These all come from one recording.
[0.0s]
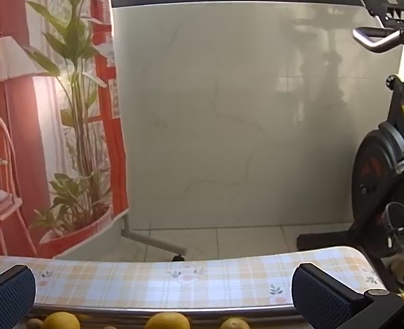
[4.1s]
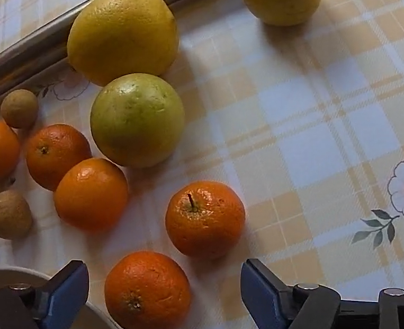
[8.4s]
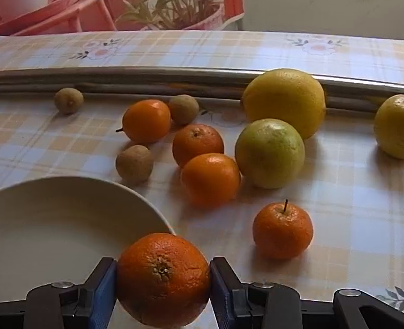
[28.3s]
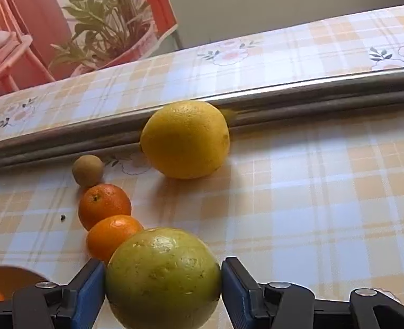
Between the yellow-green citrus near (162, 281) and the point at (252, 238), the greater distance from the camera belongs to the point at (252, 238).
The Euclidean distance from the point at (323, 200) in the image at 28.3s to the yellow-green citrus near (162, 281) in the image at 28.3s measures 0.16 m.
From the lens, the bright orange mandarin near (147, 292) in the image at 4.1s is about 0.16 m away.
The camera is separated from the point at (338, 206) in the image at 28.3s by 0.24 m.
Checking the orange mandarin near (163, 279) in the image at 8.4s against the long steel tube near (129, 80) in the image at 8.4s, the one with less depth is the orange mandarin.
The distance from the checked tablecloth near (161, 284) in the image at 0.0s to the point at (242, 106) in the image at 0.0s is 1.06 m.
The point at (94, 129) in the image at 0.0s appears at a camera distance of 1.33 m.
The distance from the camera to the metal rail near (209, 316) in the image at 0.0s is 0.56 m.
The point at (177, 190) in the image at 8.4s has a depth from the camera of 0.29 m.
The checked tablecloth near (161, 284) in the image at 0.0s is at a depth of 0.68 m.
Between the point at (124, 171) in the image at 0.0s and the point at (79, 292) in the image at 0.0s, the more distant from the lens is the point at (124, 171) in the image at 0.0s.
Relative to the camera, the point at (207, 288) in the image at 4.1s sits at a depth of 0.18 m.
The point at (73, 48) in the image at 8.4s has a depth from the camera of 0.51 m.
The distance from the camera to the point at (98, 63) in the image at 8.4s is 0.46 m.
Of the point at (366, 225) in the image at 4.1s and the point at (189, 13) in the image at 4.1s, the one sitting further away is the point at (189, 13) in the image at 4.1s.
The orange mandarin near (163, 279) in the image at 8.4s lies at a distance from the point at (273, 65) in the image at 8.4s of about 0.33 m.
